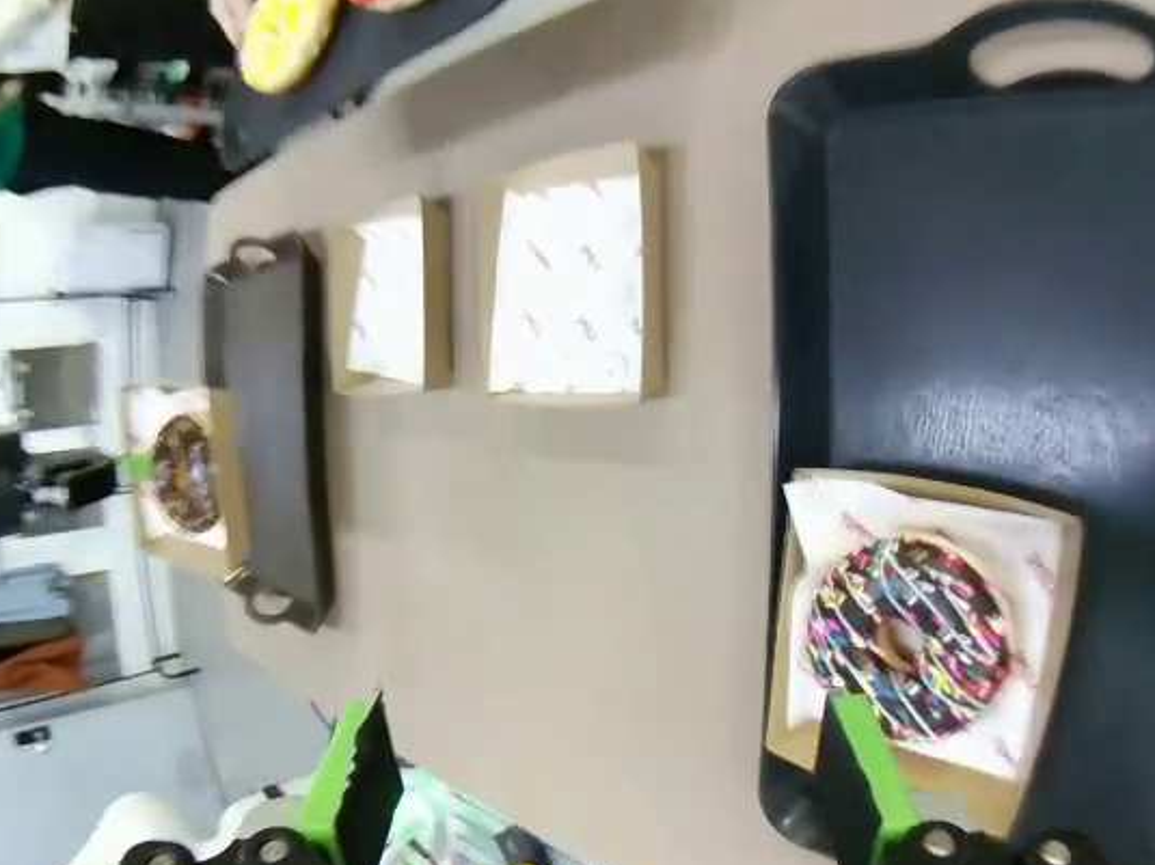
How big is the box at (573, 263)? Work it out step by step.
True size ≈ 15.1 cm
Edges: (573, 154), (573, 404)
Apparent size = 404 − 154 = 250 px
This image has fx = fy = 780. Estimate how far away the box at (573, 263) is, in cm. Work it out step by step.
Depth = focal length × true size / apparent size = 780 × 15.1 / 250 = 47.1 cm
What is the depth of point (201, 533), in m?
0.54
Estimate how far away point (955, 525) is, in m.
0.30
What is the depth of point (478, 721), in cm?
58.9
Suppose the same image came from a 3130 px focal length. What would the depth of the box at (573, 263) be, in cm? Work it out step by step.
Depth = focal length × true size / apparent size = 3130 × 15.1 / 250 = 189.1 cm
